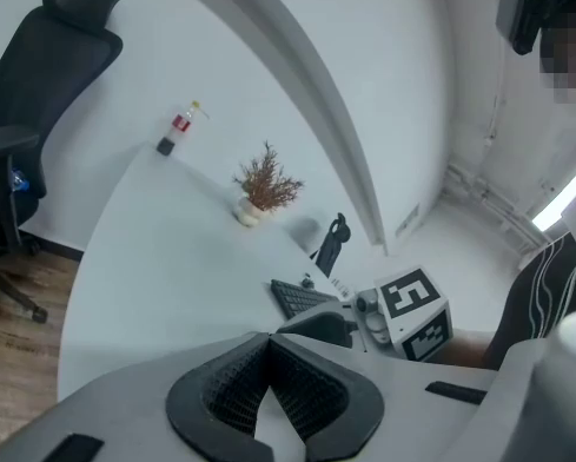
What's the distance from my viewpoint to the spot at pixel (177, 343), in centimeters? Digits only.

13.2

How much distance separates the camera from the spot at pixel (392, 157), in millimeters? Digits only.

1284

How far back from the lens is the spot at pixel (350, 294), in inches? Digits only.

110.5

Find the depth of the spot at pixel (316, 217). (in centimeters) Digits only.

145.5

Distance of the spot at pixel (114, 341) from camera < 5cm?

no

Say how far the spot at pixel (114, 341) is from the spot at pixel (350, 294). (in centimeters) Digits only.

311.9

